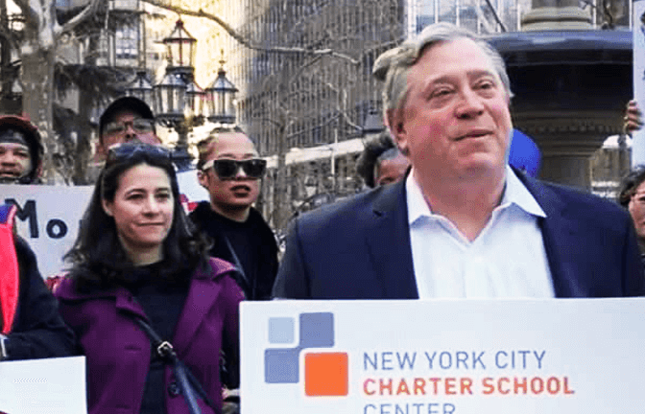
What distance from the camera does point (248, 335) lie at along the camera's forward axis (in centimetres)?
226

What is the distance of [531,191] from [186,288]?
5.15 ft

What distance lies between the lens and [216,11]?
29566mm

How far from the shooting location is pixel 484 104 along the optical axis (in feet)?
8.49

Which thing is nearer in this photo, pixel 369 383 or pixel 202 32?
pixel 369 383

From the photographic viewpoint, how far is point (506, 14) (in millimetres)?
42676

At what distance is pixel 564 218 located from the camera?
2697mm

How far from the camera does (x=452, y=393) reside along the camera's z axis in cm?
227

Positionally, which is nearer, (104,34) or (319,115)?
(104,34)

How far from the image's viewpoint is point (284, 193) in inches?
1742

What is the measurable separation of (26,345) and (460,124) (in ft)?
4.89

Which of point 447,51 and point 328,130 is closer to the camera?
point 447,51

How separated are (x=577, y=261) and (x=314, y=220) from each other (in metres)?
0.55

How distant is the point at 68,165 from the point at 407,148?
26.0 meters

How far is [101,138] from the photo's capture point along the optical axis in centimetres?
659

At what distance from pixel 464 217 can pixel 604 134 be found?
6.30 meters

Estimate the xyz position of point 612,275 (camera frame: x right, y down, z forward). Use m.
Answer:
(0.60, 0.14, 2.66)

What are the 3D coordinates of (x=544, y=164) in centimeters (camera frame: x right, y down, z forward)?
(153, -29, 895)

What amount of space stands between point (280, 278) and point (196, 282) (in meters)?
1.29

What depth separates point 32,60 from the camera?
17.9 m

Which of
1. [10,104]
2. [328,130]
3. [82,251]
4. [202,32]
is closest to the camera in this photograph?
[82,251]

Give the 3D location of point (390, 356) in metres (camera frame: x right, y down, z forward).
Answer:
(0.12, 0.26, 2.28)

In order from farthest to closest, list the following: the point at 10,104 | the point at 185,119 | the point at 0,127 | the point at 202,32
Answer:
the point at 202,32 > the point at 10,104 > the point at 185,119 > the point at 0,127
